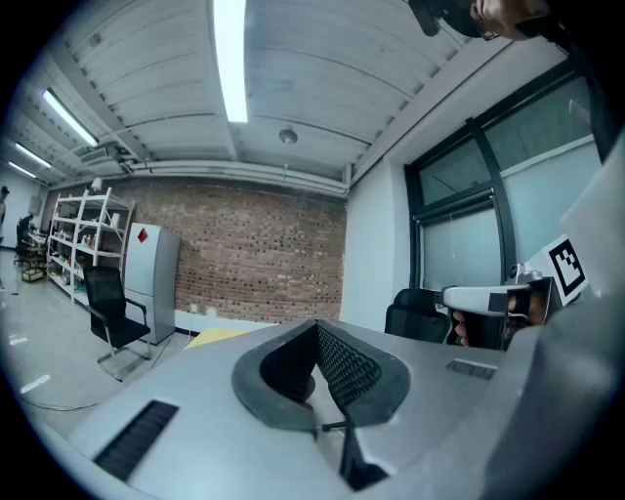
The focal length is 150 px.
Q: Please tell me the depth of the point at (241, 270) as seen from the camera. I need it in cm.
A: ~195.7 centimeters
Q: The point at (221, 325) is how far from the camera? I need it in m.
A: ~1.781 meters
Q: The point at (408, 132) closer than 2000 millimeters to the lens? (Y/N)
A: Y
